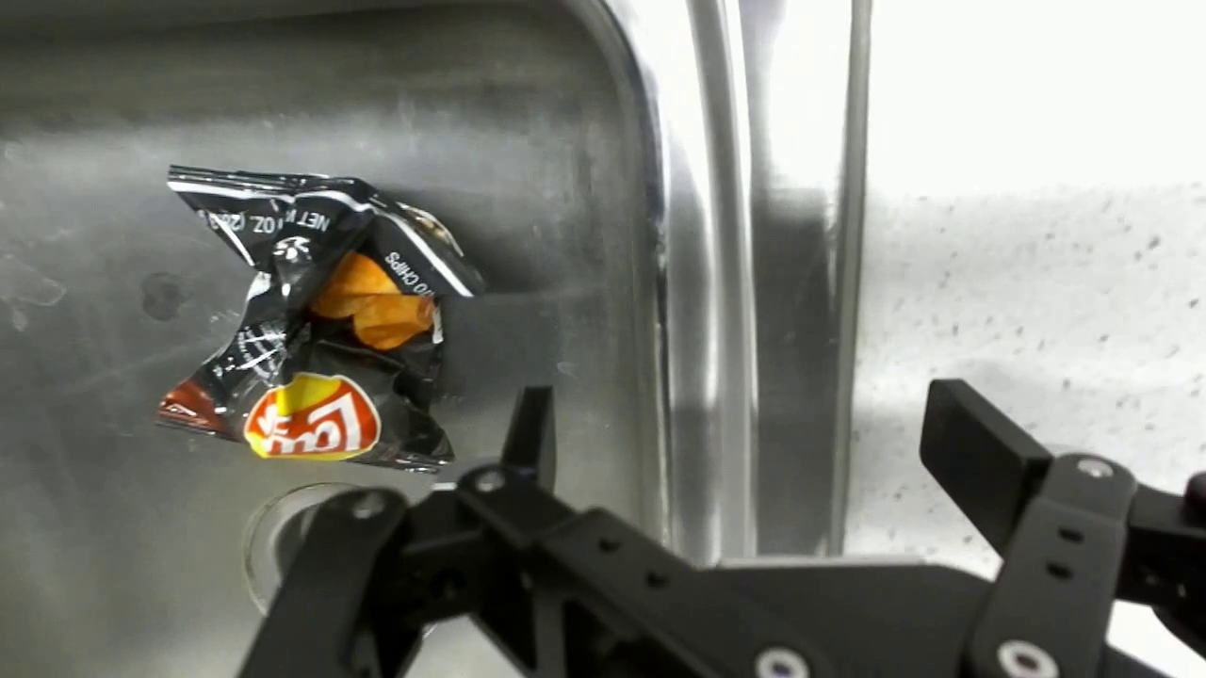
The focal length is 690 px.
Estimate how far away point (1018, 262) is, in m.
0.179
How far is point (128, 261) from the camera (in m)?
0.320
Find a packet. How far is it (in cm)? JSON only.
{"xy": [316, 387], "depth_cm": 27.7}
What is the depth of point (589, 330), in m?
0.321
